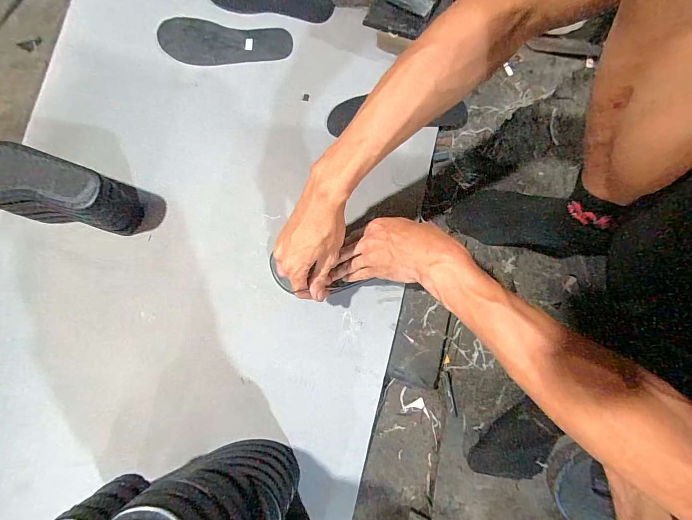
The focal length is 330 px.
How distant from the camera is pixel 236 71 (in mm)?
623

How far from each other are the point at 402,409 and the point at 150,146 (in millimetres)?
629

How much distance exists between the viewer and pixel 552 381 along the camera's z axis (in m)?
0.273

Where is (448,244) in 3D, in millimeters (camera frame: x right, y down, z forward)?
(110, -17, 356)

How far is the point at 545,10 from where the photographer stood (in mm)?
272

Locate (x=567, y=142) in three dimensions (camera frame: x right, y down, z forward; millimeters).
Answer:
(375, -199, 561)

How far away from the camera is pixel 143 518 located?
29.8 centimetres

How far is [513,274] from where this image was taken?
1.713 feet

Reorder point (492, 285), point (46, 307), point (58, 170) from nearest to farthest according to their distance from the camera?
1. point (492, 285)
2. point (58, 170)
3. point (46, 307)

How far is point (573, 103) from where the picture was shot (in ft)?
1.866

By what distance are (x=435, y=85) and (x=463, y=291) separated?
0.202 metres

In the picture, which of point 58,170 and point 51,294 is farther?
point 51,294

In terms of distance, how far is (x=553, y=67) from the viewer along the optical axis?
0.599m

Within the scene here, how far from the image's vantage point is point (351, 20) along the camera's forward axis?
624mm

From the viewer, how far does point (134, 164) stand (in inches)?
23.58

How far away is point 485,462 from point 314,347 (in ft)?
0.985

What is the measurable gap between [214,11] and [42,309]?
0.606 meters

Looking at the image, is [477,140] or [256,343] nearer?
[256,343]

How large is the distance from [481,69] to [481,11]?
0.049 m

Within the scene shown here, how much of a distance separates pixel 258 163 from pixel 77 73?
0.386m

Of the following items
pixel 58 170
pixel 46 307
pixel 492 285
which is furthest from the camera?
pixel 46 307

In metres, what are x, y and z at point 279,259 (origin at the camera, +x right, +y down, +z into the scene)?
(-0.081, -0.001, 0.406)

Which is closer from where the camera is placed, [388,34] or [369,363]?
[369,363]
